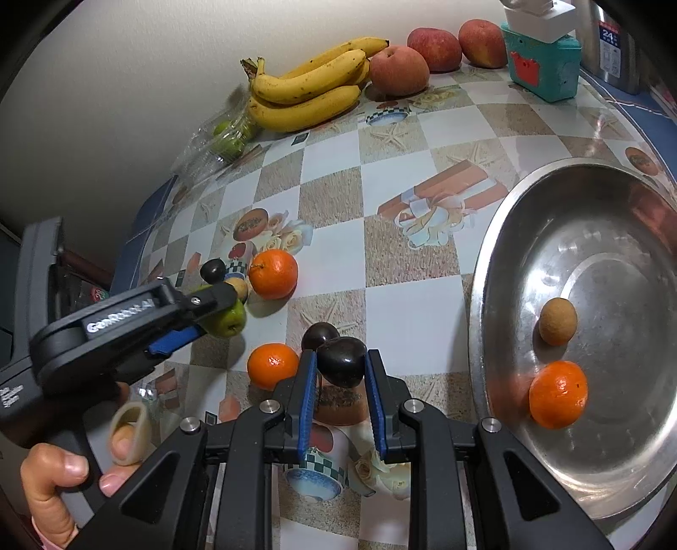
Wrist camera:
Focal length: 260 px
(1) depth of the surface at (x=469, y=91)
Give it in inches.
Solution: About 7.9 inches.
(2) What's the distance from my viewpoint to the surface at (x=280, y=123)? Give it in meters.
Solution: About 0.291 meters.
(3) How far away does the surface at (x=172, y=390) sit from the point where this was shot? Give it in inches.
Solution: About 9.7 inches.
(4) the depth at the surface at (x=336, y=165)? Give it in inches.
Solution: About 9.4 inches.
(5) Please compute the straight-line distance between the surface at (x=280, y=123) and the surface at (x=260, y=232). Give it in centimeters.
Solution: About 16.8 centimeters.
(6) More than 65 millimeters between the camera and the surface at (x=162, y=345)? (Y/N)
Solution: Y.
